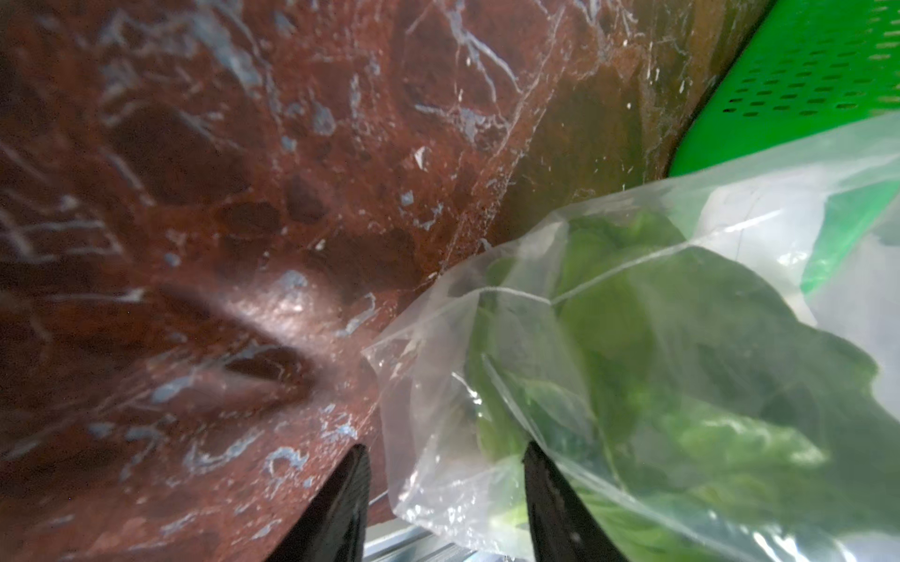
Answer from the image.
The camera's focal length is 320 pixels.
Q1. Would a move to the left bring the gripper in line with the green basket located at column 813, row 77?
A1. No.

Q2. From the end effector's own viewpoint, up or down to point at the green basket?
A2. Up.

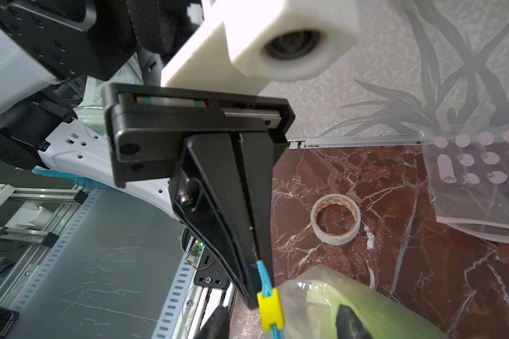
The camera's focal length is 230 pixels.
Q3. Would a move to the left bring the gripper in line with the tape roll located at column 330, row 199?
A3. No.

